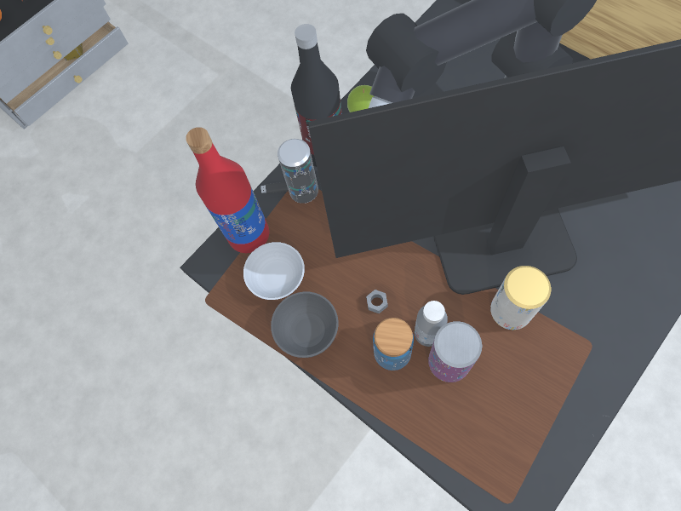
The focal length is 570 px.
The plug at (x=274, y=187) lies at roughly 1.04 metres from the camera.
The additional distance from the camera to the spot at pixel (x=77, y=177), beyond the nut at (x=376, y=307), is 1.20 metres.
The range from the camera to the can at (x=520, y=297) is 0.81 metres.
